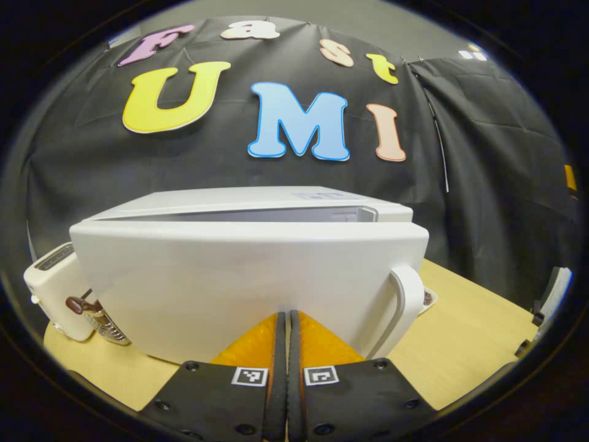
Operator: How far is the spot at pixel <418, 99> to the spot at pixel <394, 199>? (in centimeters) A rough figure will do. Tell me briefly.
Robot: About 81 centimetres, straight-line.
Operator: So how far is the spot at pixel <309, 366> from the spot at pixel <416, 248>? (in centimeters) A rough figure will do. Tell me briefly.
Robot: Straight line: 14 centimetres.
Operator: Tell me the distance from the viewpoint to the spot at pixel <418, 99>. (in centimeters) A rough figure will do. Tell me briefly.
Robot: Approximately 78 centimetres.
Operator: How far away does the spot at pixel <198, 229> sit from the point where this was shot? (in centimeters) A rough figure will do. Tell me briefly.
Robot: Looks like 12 centimetres.
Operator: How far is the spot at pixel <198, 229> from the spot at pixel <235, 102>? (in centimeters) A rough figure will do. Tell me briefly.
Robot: It comes to 56 centimetres.
